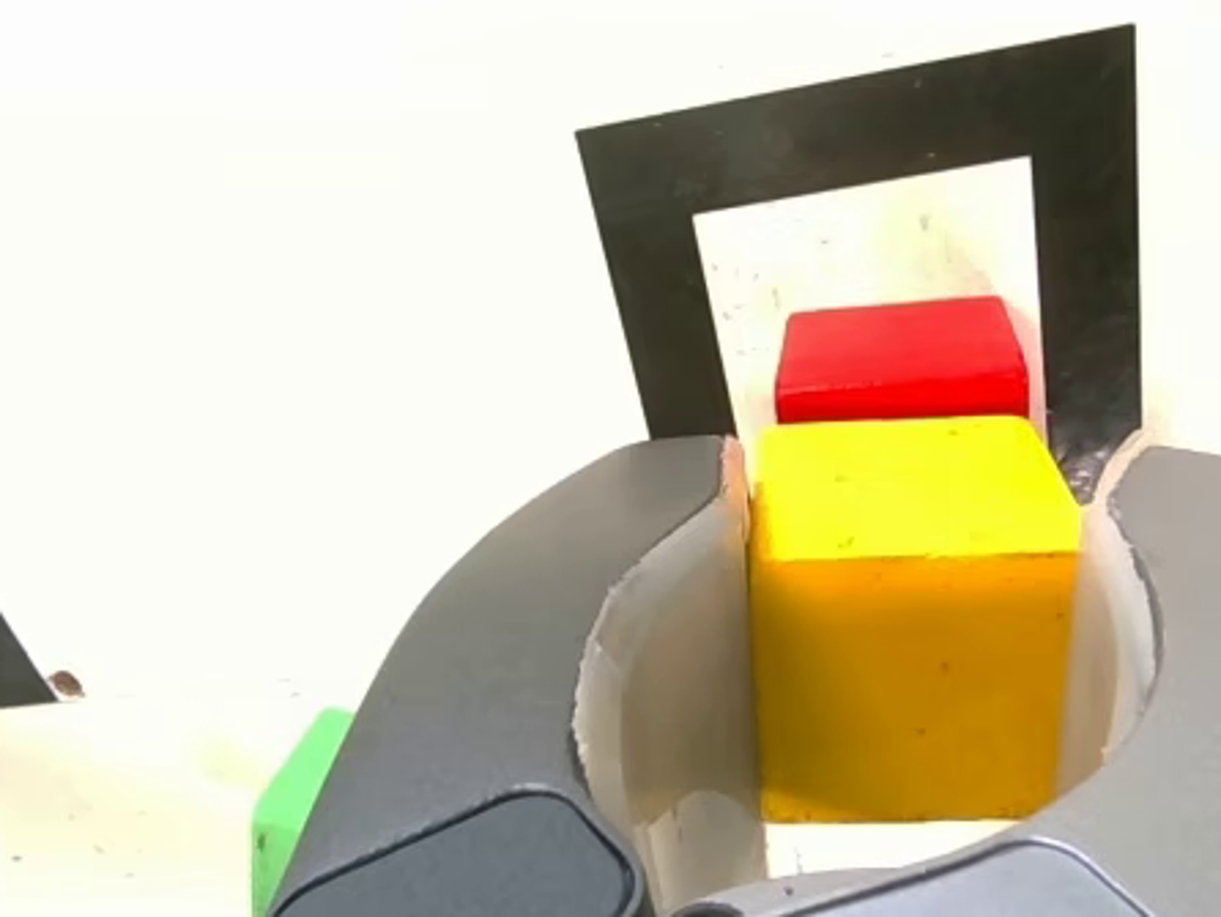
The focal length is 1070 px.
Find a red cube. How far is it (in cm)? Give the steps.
Location: (923, 357)
Edges: (782, 363), (1023, 355)
Span in the image = sqrt((1023 - 782)^2 + (363 - 355)^2) = 241 px
Actual span: about 3.9 cm
Depth = focal length * actual span / span in the image = 1070 * 3.9 / 241 = 17.3 cm
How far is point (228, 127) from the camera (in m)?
0.197
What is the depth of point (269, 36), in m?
0.188
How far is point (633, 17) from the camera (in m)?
0.182
